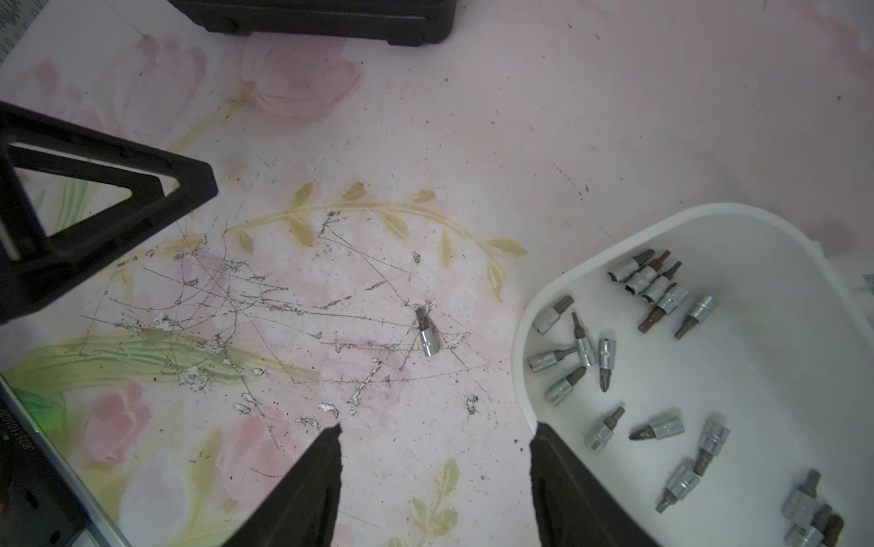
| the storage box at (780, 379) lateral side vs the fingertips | right |
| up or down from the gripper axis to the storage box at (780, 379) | down |
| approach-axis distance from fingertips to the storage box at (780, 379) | 8.3 cm |
